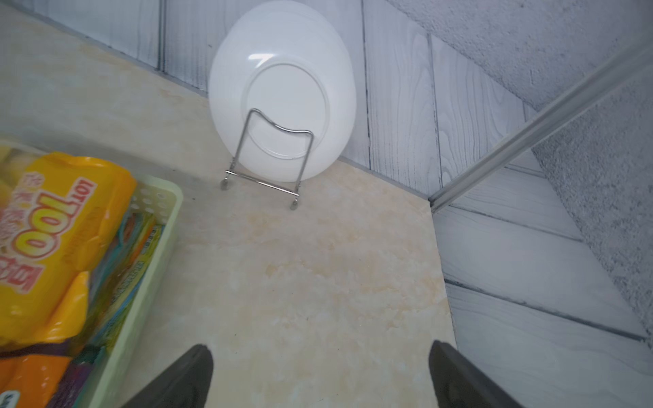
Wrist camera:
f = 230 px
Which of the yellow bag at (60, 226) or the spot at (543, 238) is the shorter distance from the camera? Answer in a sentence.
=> The nearer one is the yellow bag at (60, 226).
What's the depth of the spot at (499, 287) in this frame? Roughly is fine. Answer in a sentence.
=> I'd say 44 cm.
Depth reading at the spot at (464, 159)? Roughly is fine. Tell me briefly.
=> Around 51 cm.
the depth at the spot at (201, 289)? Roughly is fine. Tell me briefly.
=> Approximately 28 cm.
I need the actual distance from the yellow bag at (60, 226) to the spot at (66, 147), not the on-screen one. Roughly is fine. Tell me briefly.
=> Around 22 cm.
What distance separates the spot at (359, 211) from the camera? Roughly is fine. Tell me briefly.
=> 46 cm or so.
